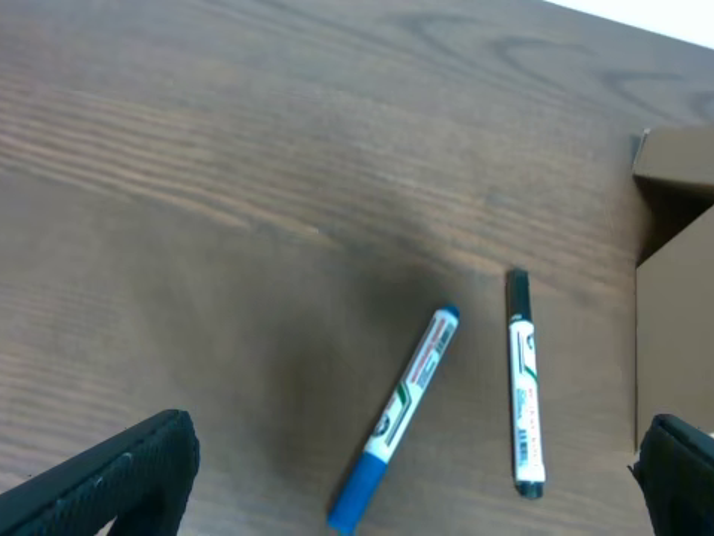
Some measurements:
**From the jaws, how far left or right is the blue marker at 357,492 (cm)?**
Roughly 2.9 cm left.

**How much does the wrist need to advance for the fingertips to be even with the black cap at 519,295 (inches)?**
Something like 8.1 in.

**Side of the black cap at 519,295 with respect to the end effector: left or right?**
Right, I think.

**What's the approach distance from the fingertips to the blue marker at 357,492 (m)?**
The blue marker at 357,492: 0.099 m.

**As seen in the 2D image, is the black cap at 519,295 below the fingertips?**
No.

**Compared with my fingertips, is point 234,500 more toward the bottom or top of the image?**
Point 234,500 is nearer the bottom of the image than the fingertips.

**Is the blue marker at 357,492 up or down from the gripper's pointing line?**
Move the gripper down.

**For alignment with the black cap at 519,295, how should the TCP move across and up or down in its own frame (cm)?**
Shift 6.9 cm right and 8.3 cm down.

